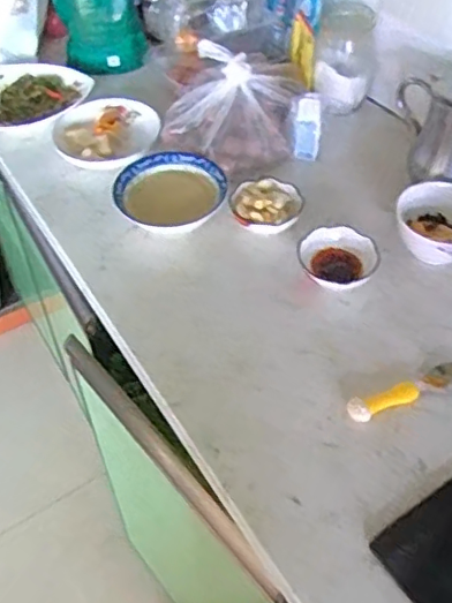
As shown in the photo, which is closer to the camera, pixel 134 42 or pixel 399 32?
pixel 399 32

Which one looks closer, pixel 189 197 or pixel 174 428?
pixel 174 428

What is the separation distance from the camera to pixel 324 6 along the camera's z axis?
996 millimetres

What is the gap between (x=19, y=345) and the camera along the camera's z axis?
171.4cm

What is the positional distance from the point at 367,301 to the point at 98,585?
2.914 feet

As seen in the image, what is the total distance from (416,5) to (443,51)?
0.082 meters

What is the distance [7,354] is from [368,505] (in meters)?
1.299

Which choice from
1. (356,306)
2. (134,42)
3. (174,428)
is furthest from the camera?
(134,42)

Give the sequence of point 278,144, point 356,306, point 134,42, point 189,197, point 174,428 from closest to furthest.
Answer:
point 174,428 → point 356,306 → point 189,197 → point 278,144 → point 134,42

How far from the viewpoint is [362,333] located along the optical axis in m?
0.763

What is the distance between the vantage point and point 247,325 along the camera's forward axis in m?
0.786

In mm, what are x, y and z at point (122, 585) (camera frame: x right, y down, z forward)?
(-206, 562, 1326)

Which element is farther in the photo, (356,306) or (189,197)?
(189,197)

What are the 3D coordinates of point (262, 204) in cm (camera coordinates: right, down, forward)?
(4.8, -12.8, 85.2)

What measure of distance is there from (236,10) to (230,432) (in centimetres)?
72.8

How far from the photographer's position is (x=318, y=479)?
2.151 ft

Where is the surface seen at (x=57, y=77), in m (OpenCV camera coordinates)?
(-0.295, -0.390, 1.099)

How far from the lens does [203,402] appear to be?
714mm

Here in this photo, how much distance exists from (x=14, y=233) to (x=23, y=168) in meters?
0.610

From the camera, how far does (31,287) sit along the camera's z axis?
166.7cm

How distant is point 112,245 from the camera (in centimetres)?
87.4

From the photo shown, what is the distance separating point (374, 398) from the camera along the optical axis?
70.7 cm

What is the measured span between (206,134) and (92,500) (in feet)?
2.829
